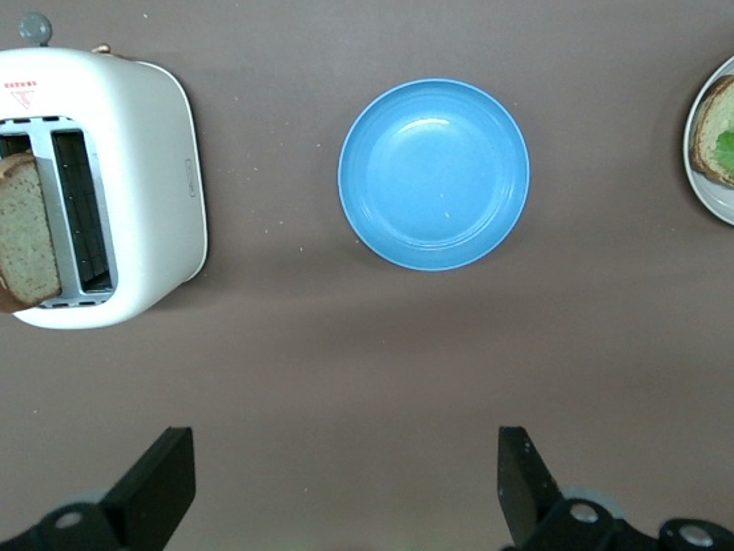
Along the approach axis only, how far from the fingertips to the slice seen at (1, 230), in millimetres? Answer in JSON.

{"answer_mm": 189}

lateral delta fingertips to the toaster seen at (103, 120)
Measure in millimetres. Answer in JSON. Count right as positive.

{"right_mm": -199}

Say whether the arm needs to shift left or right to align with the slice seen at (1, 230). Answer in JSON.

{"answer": "left"}

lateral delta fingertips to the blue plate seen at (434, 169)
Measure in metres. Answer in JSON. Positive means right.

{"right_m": 0.066}

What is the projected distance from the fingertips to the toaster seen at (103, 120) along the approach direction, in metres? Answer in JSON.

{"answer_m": 0.233}

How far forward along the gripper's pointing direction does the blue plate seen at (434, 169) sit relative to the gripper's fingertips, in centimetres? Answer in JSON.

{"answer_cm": 39.4}

